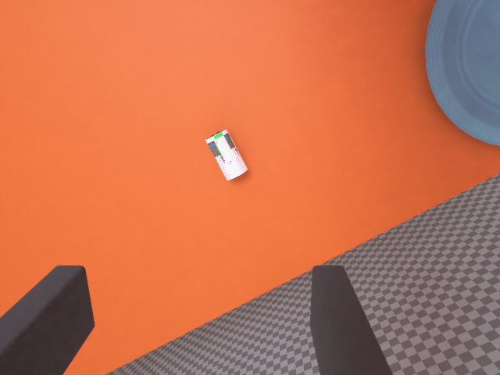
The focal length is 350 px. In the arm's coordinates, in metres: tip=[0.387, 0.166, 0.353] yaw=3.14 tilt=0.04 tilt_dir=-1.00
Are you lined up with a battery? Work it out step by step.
Battery: pixel (226, 154)
Going straight down, the gripper lands at: (249, 145)
Error right in the image ~ -0.023 m
Error up in the image ~ -0.005 m
Image right, in the arm's axes = (cos(yaw), sin(yaw)) = (cos(3.14), sin(3.14)) = (-1.000, 0.002)
Image up, in the arm's axes = (-sin(yaw), cos(yaw)) = (-0.002, -1.000)
Move = error right * image right + error up * image up = -0.023 * (-1.000, 0.002) + (-0.005) * (-0.002, -1.000) = (0.023, 0.005) m
Goal = tip + move = (0.387, 0.166) + (0.023, 0.005) = (0.410, 0.171) m
Length of the move = sqrt(0.023**2 + 0.005**2) = 0.024 m
Lined up (within 0.02 m)? 0.024 >= 0.02, so no
